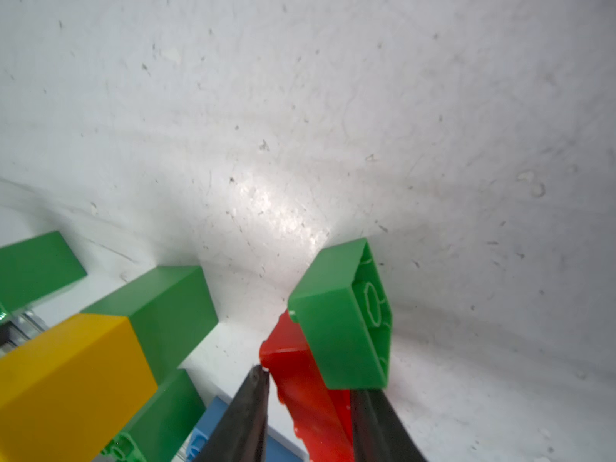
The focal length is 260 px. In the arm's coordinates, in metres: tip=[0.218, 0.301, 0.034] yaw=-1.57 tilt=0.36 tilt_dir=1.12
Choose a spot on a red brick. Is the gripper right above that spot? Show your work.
Red brick: at (300, 400)
Going straight down, the gripper lands at: (310, 379)
Gap right in the picture ~ 0.000 m
Gap up in the picture ~ 0.001 m
Picture right, in the arm's axes = (cos(yaw), sin(yaw)) = (cos(-1.57), sin(-1.57)) = (0.001, -1.000)
Picture up, in the arm's axes = (-sin(yaw), cos(yaw)) = (1.000, 0.001)
Move = gap right * picture right + gap up * picture up = 0.000 * (0.001, -1.000) + 0.001 * (1.000, 0.001) = (0.001, 0.000) m
New position = tip + move = (0.218, 0.301) + (0.001, 0.000) = (0.219, 0.301) m
Length of the move = sqrt(0.001**2 + 0.000**2) = 0.001 m
Lined up (within 0.02 m)? 0.001 < 0.02, so yes
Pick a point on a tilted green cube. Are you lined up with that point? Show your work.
Tilted green cube: at (338, 320)
Going straight down, the gripper lands at: (310, 379)
Gap right in the picture ~ 0.013 m
Gap up in the picture ~ 0.036 m
Picture right, in the arm's axes = (cos(yaw), sin(yaw)) = (cos(-1.57), sin(-1.57)) = (0.001, -1.000)
Picture up, in the arm's axes = (-sin(yaw), cos(yaw)) = (1.000, 0.001)
Move = gap right * picture right + gap up * picture up = 0.013 * (0.001, -1.000) + 0.036 * (1.000, 0.001) = (0.036, -0.013) m
New position = tip + move = (0.218, 0.301) + (0.036, -0.013) = (0.254, 0.288) m
Length of the move = sqrt(0.036**2 + (-0.013)**2) = 0.038 m
Lined up (within 0.02 m)? 0.038 >= 0.02, so no
